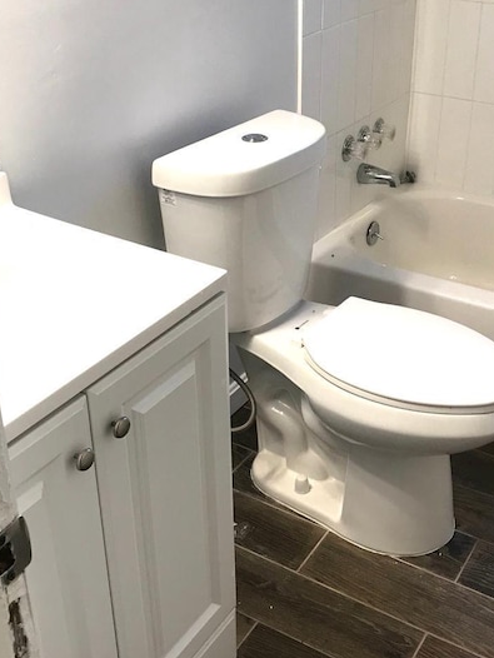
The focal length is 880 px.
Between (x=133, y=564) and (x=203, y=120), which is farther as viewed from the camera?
(x=203, y=120)

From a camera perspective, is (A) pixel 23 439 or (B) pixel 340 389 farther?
(B) pixel 340 389

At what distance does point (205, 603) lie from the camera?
1.49m

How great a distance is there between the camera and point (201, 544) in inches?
56.1

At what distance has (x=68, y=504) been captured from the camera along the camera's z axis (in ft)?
3.63

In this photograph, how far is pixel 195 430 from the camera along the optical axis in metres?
1.31

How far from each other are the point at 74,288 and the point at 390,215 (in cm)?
161

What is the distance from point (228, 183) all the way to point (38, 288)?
477 mm

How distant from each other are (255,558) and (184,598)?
50 cm

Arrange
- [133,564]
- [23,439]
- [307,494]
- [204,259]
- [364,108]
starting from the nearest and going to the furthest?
[23,439]
[133,564]
[204,259]
[307,494]
[364,108]

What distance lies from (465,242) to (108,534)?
1.85 metres

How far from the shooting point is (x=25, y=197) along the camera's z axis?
1.49 m

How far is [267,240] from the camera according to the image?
1710mm

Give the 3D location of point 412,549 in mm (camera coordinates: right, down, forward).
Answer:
(353, 471, 1894)

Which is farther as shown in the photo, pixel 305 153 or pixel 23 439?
pixel 305 153

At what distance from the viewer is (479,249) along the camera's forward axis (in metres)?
2.72

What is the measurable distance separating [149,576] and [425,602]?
0.72 metres

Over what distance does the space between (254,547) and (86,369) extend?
0.99 metres

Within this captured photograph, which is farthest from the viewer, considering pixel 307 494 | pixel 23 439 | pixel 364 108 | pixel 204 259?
pixel 364 108

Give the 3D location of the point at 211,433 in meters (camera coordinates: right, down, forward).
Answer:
(-0.05, 0.16, 1.35)

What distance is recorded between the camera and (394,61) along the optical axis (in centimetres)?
254

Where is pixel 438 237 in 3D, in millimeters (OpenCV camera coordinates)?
(605, -291, 2760)

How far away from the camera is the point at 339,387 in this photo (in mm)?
1718
